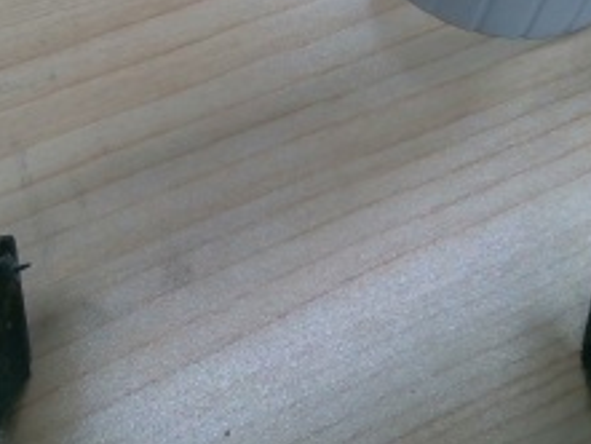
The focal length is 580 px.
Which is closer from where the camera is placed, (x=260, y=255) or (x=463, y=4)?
(x=260, y=255)

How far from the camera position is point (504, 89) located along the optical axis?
126 millimetres

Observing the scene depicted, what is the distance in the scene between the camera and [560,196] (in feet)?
0.377

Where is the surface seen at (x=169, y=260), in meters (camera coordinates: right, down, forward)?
(-0.023, 0.007, 0.103)

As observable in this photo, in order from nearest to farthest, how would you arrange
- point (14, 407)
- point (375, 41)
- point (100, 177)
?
point (14, 407) < point (100, 177) < point (375, 41)

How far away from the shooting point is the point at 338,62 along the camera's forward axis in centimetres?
12.6

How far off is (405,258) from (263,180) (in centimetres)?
3.0

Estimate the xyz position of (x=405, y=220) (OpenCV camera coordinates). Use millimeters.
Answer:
(20, 0, 110)

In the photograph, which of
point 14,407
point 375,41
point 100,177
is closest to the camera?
point 14,407

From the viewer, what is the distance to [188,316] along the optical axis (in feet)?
0.325

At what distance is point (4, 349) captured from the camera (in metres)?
0.077

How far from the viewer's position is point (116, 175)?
110 mm

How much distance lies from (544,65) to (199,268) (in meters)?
0.086

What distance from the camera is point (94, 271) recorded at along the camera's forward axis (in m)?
0.101

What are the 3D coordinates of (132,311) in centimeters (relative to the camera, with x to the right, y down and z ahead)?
(-2.8, 1.6, 9.8)

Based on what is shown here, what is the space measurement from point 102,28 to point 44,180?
0.041m

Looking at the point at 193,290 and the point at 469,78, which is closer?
the point at 193,290

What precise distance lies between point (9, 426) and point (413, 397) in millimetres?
65

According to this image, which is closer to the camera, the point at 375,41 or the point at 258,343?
the point at 258,343

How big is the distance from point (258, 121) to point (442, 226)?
0.136ft

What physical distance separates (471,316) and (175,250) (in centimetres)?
5.3

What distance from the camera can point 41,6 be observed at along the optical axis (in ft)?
0.423

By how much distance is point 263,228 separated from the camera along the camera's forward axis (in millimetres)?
108
